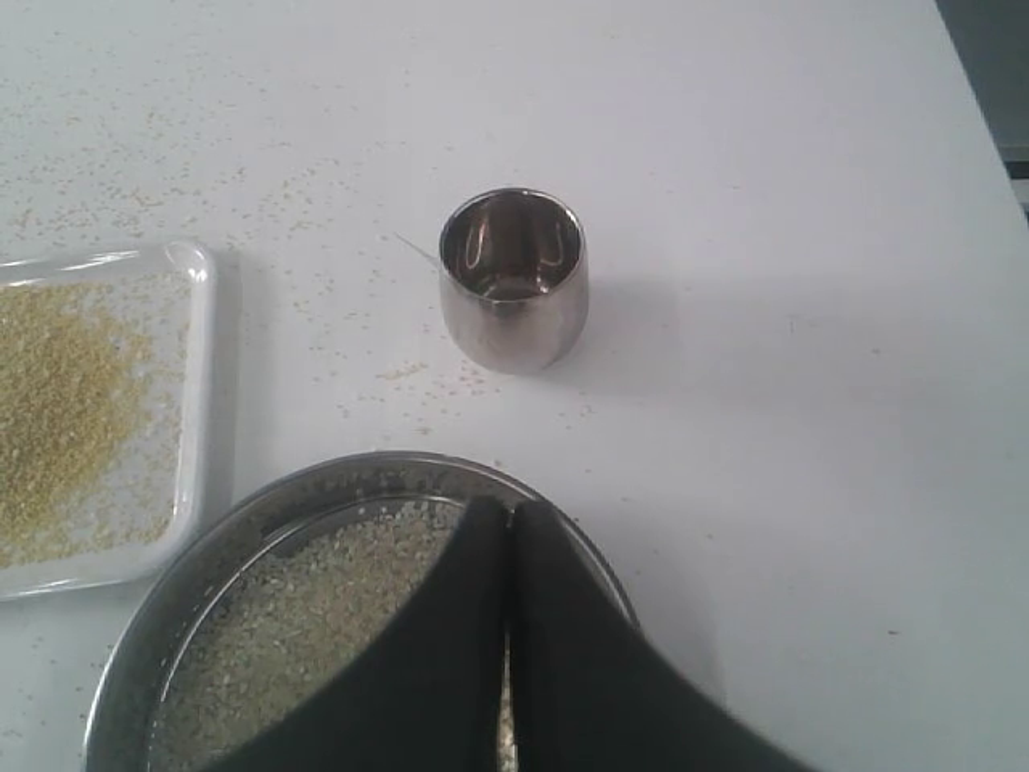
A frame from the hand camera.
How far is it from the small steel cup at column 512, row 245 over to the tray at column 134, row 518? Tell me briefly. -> Roughly 22.8 centimetres in a straight line.
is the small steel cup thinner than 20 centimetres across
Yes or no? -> yes
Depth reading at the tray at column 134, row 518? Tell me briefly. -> The camera is 38.7 centimetres from the tray at column 134, row 518.
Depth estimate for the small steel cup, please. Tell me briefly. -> It's about 40.5 centimetres away.
